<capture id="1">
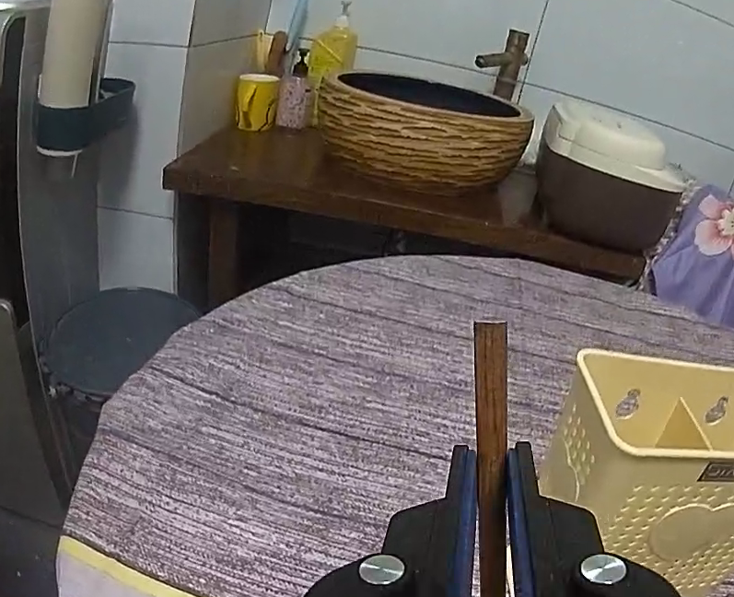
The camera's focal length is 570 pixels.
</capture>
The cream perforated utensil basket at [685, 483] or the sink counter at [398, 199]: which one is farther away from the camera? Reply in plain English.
The sink counter, I'd say.
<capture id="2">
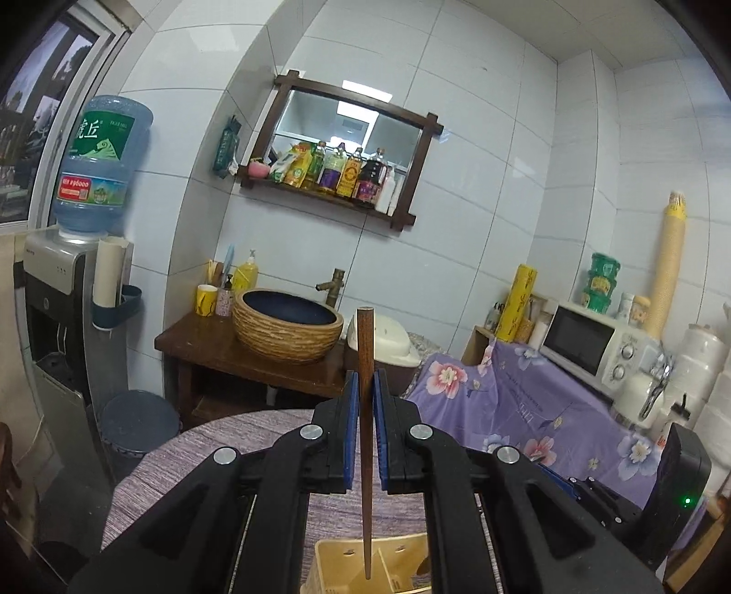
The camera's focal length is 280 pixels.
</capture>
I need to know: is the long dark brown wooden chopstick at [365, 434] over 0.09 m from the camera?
yes
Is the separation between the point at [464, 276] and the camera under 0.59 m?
no
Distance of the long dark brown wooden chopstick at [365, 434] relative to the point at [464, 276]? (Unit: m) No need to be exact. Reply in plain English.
Around 1.28 m, point to point.
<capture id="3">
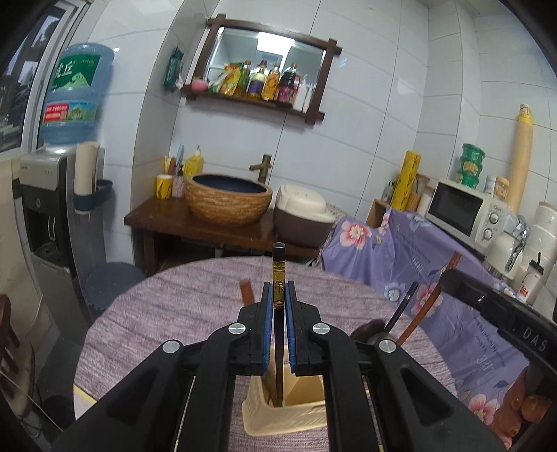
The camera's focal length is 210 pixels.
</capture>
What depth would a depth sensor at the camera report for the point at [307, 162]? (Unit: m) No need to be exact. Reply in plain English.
Around 1.15 m.
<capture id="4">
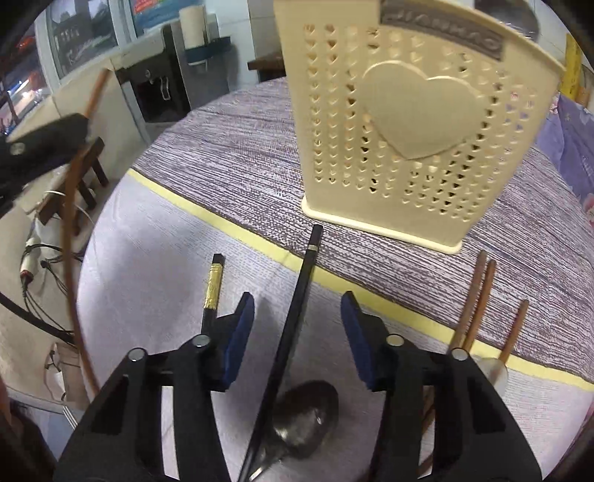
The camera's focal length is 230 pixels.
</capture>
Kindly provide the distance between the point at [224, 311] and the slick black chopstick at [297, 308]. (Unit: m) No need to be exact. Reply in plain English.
approx 0.05 m
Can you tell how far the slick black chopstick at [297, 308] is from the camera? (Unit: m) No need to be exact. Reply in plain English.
Roughly 0.13 m.
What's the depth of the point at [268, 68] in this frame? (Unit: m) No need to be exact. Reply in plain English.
It's about 0.64 m away.
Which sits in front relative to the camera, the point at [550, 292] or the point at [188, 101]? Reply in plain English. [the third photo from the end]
The point at [188, 101] is closer.
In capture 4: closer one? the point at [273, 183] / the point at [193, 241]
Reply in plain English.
That's the point at [193, 241].
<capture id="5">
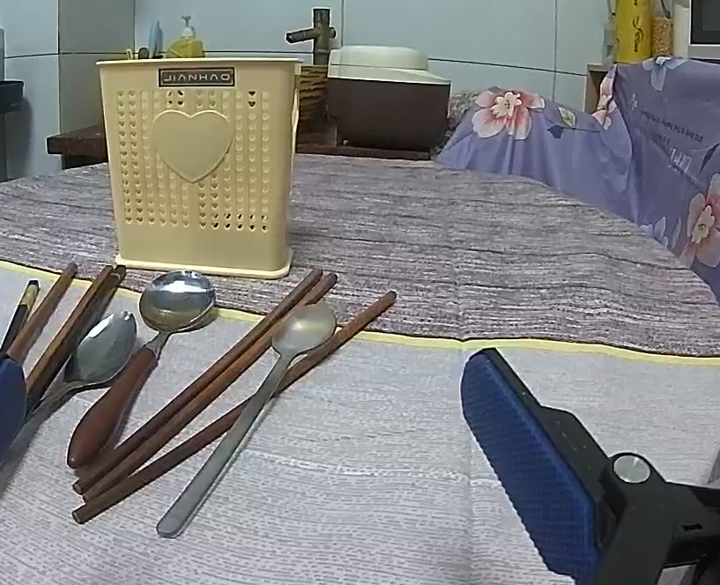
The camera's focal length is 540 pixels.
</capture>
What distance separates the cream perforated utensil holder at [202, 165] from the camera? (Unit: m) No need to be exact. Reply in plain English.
Maybe 0.35 m.
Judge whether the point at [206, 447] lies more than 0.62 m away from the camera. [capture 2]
no
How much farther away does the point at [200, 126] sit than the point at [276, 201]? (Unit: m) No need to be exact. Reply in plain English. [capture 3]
The point at [200, 126] sits 0.18 m further back.
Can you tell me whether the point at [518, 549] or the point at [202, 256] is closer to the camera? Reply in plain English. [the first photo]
The point at [518, 549].
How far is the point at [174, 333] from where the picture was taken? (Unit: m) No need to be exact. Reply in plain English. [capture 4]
Depth: 0.13 m.
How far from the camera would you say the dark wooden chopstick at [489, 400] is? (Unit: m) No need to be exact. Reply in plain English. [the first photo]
Approximately 0.12 m.
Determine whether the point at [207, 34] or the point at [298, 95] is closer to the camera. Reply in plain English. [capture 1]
The point at [207, 34] is in front.
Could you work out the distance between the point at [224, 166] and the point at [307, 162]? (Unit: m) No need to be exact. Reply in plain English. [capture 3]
0.46 m or so.
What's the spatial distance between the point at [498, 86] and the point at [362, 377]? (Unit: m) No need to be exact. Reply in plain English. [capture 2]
I get 1.70 m.
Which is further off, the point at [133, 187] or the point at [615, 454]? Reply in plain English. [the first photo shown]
The point at [133, 187] is more distant.
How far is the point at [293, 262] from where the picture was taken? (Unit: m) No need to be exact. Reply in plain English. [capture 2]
Looks like 1.14 m.
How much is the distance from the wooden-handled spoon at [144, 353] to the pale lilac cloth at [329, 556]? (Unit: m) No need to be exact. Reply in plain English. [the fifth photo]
0.15 m
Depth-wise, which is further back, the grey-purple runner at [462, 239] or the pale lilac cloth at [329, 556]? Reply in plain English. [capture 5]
The grey-purple runner sits farther back.
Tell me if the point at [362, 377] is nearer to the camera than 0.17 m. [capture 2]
yes
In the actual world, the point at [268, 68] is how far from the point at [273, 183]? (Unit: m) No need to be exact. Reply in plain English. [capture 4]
Around 0.72 m, point to point.
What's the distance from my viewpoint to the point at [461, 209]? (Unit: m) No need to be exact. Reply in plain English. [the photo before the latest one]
About 0.11 m.
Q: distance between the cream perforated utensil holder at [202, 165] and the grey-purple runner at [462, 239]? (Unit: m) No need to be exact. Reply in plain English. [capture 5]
0.25 m or so.
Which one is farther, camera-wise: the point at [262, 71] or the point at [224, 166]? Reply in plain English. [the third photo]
The point at [224, 166] is more distant.
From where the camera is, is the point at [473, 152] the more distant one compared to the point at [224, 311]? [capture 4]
no
